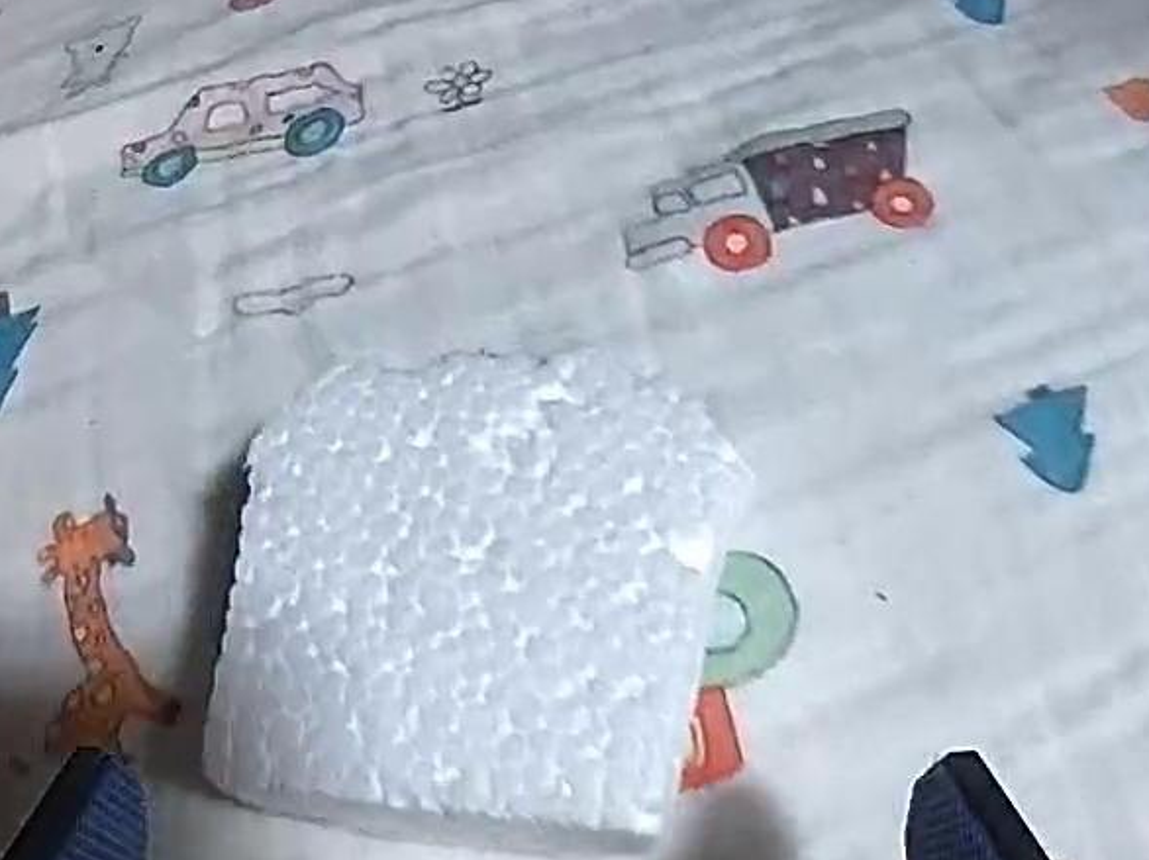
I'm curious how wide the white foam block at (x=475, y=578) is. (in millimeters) Something like 61mm.
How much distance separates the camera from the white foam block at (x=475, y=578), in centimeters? The white foam block at (x=475, y=578) sits about 14.4cm away.
